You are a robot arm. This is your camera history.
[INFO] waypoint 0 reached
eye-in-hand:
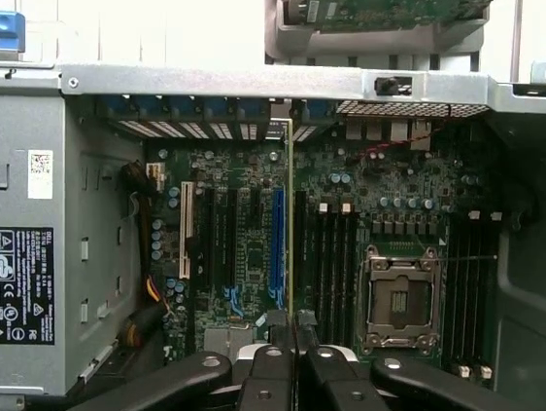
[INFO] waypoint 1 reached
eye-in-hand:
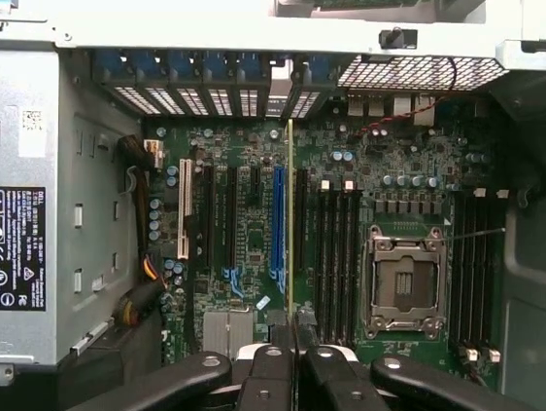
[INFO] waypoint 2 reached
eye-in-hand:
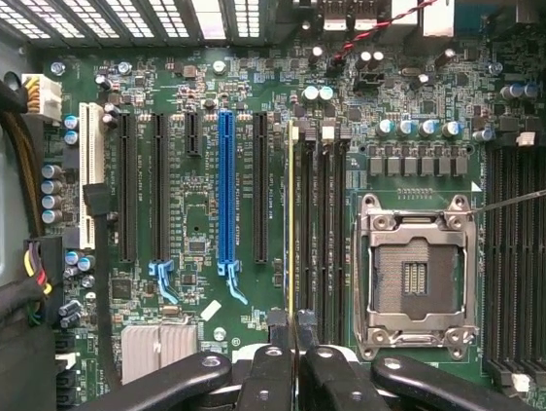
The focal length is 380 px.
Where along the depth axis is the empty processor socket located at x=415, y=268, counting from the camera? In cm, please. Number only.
24.0

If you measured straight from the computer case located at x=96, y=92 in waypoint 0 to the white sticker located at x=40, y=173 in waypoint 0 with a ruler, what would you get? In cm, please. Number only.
5.3

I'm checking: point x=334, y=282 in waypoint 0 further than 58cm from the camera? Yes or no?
No

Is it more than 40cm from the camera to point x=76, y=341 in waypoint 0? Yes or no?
No

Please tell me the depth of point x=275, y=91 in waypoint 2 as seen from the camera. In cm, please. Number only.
23.7

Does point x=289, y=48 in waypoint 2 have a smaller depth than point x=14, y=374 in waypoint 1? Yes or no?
No

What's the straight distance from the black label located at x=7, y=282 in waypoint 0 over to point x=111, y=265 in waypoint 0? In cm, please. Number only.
7.9

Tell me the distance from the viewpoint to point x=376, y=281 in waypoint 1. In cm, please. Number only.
34.5

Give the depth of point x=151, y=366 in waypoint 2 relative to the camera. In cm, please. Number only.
22.8

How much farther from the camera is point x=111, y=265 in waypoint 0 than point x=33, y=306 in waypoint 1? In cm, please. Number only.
8.1

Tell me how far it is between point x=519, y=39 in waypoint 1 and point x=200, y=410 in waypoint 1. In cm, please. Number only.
24.1

